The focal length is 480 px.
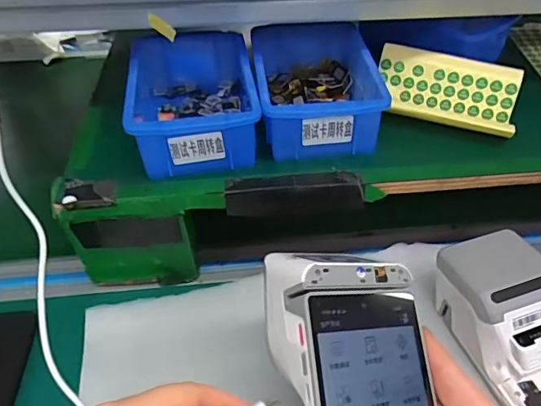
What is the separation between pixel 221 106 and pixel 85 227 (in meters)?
0.156

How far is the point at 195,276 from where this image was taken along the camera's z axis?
0.436 meters

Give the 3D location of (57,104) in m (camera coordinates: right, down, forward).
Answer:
(-0.327, -0.152, 0.754)

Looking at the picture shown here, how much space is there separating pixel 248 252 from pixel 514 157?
255 mm

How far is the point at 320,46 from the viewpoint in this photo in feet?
1.519

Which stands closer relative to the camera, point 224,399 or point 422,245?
point 224,399

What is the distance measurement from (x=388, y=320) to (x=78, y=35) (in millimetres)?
662

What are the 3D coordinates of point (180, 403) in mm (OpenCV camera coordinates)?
(-40, 88, 214)

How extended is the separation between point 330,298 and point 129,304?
21.5cm

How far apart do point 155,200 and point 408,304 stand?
19.7cm

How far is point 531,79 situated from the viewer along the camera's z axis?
18.65 inches

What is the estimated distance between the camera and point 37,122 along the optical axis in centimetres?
77.0

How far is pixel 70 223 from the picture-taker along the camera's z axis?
369mm

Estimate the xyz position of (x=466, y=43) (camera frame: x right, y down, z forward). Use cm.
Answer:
(18.0, -14.6, 43.3)

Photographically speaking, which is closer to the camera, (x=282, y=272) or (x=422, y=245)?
(x=282, y=272)

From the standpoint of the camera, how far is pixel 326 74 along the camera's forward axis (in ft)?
1.490

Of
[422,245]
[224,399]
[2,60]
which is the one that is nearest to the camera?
[224,399]

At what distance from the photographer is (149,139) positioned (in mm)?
350

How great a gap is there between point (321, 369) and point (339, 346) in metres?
0.017

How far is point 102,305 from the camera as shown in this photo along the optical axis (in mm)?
409

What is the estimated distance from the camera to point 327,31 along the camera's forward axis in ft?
1.491

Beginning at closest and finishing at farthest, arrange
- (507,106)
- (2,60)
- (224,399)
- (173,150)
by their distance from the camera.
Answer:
(224,399) → (173,150) → (507,106) → (2,60)

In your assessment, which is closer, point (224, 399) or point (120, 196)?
point (224, 399)
